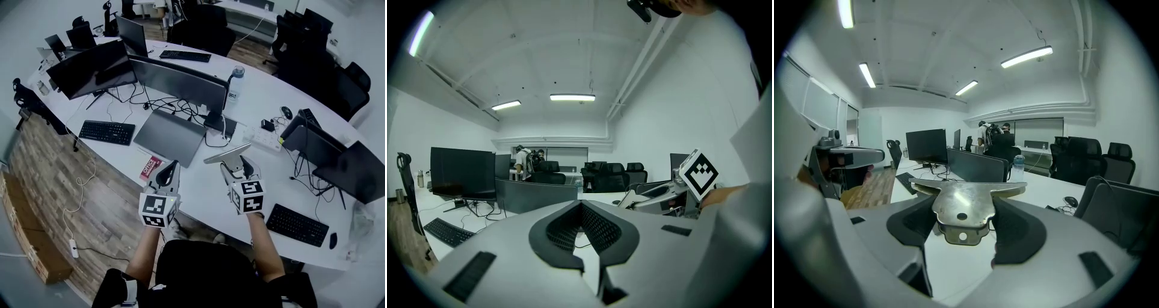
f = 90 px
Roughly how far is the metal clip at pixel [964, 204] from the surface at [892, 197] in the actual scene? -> Roughly 70.4 cm.
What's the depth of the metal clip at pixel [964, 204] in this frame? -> Roughly 7.8 cm.
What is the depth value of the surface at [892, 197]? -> Roughly 48.0 cm.
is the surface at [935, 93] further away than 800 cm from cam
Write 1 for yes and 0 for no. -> 0
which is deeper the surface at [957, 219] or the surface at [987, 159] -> The surface at [987, 159].
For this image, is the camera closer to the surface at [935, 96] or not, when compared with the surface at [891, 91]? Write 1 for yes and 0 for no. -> 0
